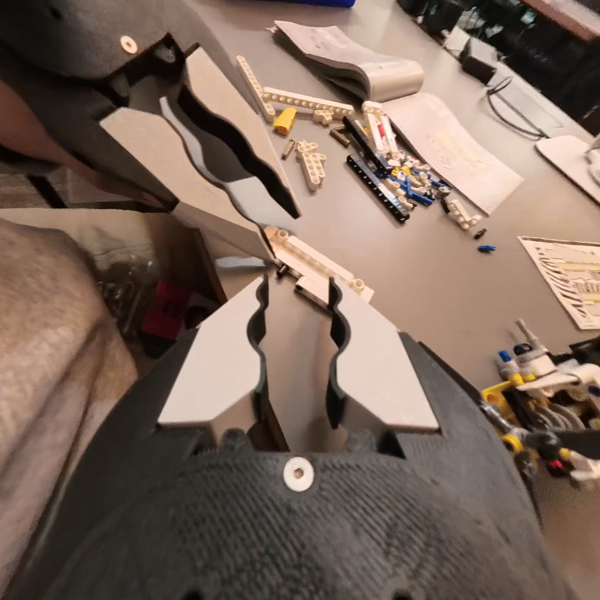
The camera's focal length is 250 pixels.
shallower of the surface at (170, 490) and the surface at (227, 38):
surface at (170, 490)
shallower of the surface at (224, 67) and the surface at (554, 44):
surface at (224, 67)
shallower of the surface at (454, 208) and the surface at (281, 264):
surface at (281, 264)
true distance the surface at (554, 44) to the surface at (454, 208) (metres):
1.850
sensor-to-surface at (258, 544) distance (metres):
0.041
